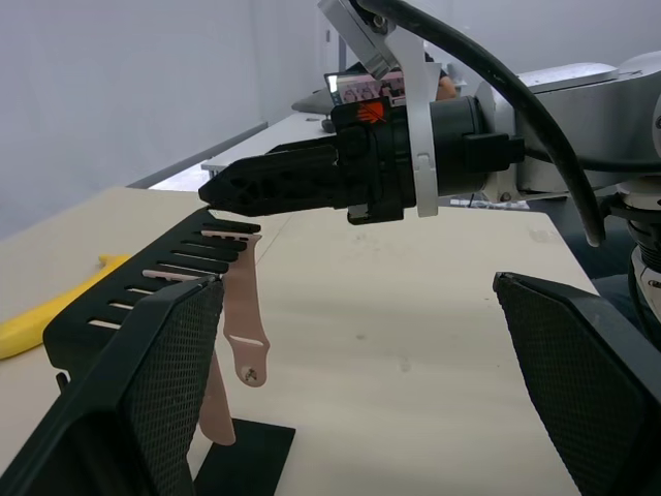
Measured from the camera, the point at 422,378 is 33.9 centimeters away.
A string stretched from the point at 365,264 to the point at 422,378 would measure 20.3 centimeters.
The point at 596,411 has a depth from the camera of 6.6 centimeters.
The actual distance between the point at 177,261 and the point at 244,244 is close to 2.8 centimeters.
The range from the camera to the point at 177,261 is 16.7 centimeters.
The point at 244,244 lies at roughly 17.5 centimeters from the camera.
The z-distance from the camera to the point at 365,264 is 51.8 centimeters.
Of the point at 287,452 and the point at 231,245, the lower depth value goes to the point at 231,245.
